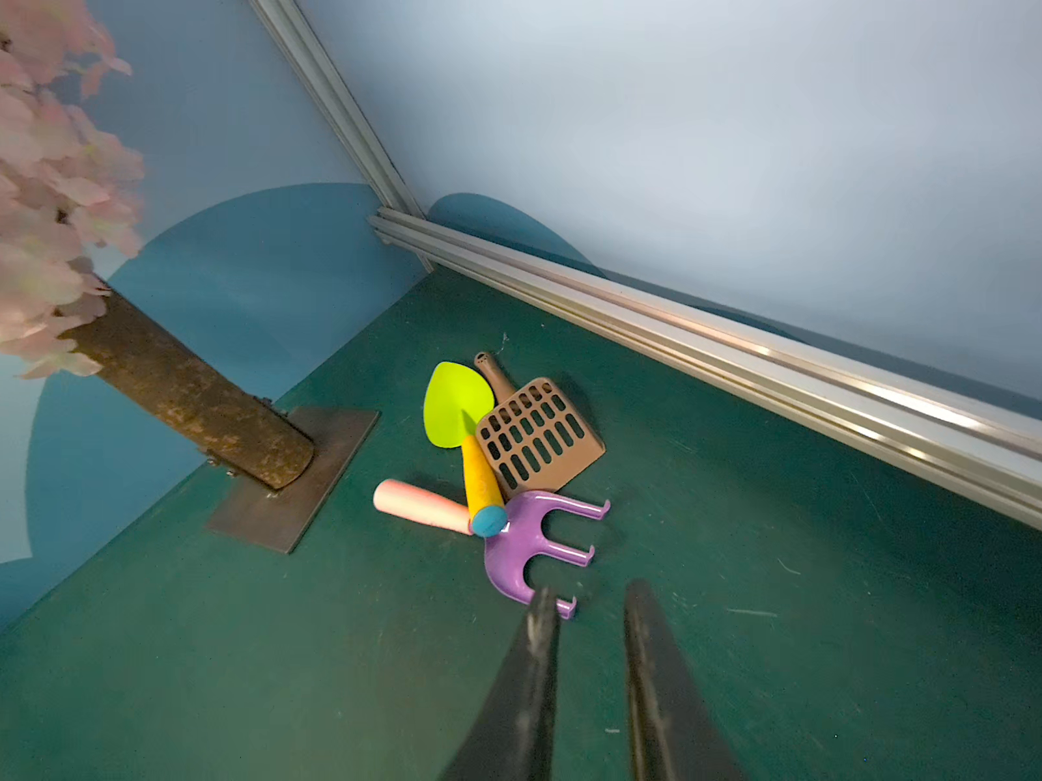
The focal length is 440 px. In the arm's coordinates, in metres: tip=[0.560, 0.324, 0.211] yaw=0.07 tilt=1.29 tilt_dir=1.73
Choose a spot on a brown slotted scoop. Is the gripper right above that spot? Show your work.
Brown slotted scoop: pixel (536, 437)
Spot straight below the gripper: (702, 760)
Gap right in the picture ≈ -0.098 m
Gap up in the picture ≈ 0.197 m
Picture right, in the arm's axes = (cos(yaw), sin(yaw)) = (cos(0.07), sin(0.07)) = (0.998, 0.070)
Picture up, in the arm's axes = (-sin(yaw), cos(yaw)) = (-0.070, 0.998)
Move = gap right × picture right + gap up × picture up = -0.098 × (0.998, 0.070) + 0.197 × (-0.070, 0.998) = (-0.112, 0.190) m
New position = tip + move = (0.560, 0.324) + (-0.112, 0.190) = (0.448, 0.514) m
Length of the move = √((-0.112)² + 0.190²) = 0.221 m
Lined up (within 0.02 m)? 0.221 ≥ 0.02, so no
